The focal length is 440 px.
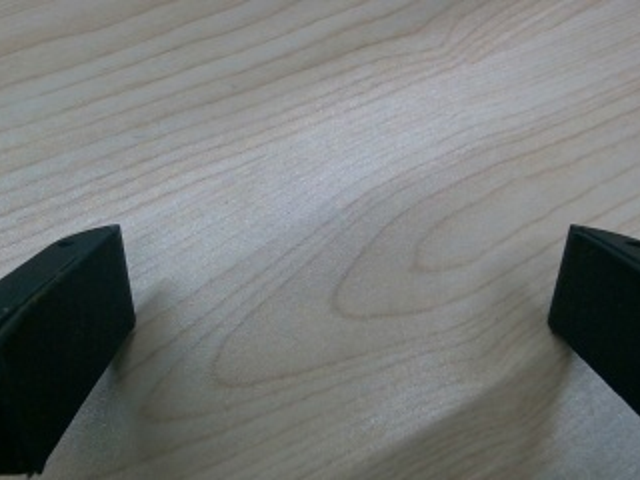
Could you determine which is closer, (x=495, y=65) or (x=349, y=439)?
(x=349, y=439)

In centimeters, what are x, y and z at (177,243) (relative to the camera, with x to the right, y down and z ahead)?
(-2.6, 0.1, 7.8)

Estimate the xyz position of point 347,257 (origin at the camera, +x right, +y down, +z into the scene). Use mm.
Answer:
(5, 3, 78)

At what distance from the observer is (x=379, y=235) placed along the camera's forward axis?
3.17 inches

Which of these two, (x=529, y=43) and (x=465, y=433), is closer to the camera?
(x=465, y=433)

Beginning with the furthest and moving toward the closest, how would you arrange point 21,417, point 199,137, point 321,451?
point 199,137
point 321,451
point 21,417

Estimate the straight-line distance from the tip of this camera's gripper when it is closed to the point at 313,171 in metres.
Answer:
0.036

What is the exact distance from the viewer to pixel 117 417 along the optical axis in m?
0.066

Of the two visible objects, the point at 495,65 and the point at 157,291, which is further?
the point at 495,65

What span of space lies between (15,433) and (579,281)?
0.072 metres

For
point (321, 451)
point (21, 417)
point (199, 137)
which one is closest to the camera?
point (21, 417)

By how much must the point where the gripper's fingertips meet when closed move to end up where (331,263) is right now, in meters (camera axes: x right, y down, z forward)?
(-0.004, -0.004, -0.036)

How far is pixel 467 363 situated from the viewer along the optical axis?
71 mm

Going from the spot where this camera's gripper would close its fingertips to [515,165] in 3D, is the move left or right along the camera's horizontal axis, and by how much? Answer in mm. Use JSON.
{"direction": "right", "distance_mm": 33}

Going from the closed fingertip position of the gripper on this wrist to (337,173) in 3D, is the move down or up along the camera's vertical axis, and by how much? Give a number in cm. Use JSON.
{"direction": "up", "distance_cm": 2.1}

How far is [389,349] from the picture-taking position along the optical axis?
2.82 inches

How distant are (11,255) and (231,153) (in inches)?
1.74

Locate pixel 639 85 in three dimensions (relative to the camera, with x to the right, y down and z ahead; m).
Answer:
(0.071, -0.035, 0.099)

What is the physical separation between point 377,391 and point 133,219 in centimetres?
5.3

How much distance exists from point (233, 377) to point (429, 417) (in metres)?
0.031

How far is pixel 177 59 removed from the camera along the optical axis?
0.097 m

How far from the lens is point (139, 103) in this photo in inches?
3.60

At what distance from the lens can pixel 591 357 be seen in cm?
6.2

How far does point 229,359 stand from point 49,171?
0.053 meters

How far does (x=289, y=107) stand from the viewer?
92 mm

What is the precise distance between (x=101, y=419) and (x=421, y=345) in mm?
52

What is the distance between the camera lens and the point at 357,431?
2.61 inches
